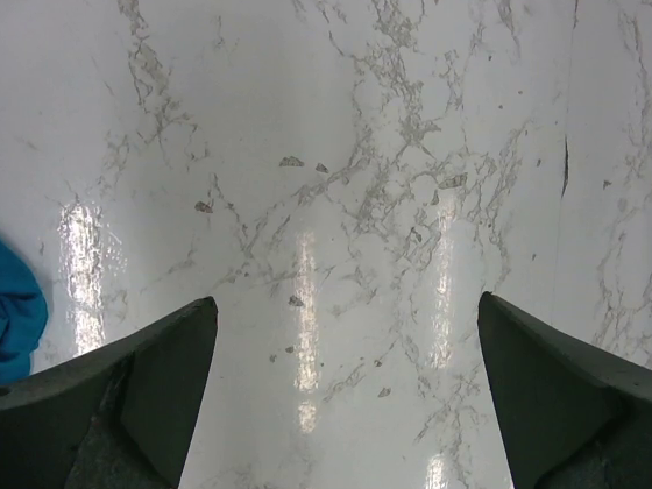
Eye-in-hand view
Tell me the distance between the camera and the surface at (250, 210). about 11 in
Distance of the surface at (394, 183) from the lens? about 13 in
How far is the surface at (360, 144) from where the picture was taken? about 12 in
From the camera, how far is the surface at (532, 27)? about 14 in
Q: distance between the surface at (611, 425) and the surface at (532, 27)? about 14 in
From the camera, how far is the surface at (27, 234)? about 10 in
